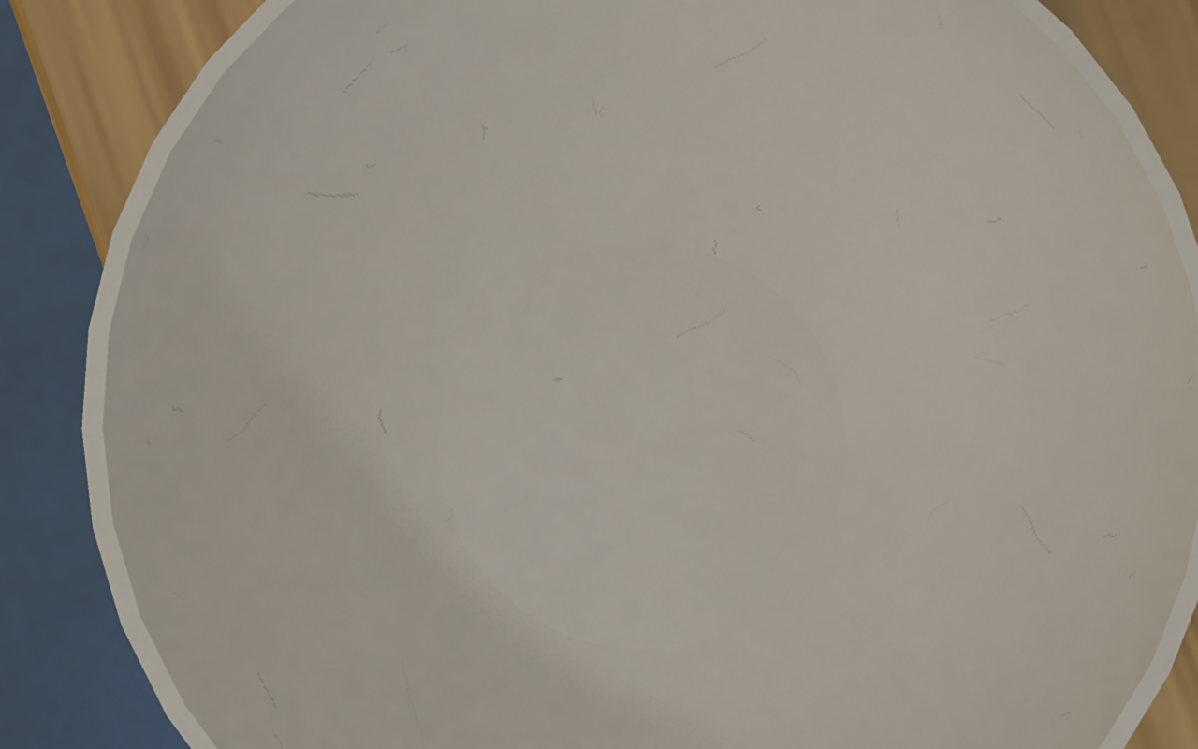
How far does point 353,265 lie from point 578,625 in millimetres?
70

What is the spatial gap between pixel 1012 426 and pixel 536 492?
7.9cm

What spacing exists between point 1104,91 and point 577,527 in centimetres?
11.4

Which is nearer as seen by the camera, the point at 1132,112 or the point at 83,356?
the point at 1132,112

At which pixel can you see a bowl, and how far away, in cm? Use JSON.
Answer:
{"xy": [650, 382], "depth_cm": 49.9}

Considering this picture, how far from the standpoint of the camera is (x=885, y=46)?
479 millimetres

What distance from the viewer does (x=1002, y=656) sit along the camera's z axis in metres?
0.475

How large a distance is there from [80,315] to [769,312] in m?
0.889

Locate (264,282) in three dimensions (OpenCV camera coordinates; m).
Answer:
(-0.054, -0.015, 0.480)

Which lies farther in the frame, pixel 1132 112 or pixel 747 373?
pixel 747 373

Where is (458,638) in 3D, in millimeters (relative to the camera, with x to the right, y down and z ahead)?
(-23, 43, 491)

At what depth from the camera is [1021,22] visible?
1.492 ft

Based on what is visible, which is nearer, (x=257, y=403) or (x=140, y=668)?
(x=257, y=403)

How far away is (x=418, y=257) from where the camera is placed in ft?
1.630

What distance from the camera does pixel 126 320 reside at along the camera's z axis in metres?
0.449

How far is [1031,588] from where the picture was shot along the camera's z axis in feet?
1.565

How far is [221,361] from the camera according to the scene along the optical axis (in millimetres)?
475

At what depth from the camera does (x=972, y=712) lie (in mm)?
472
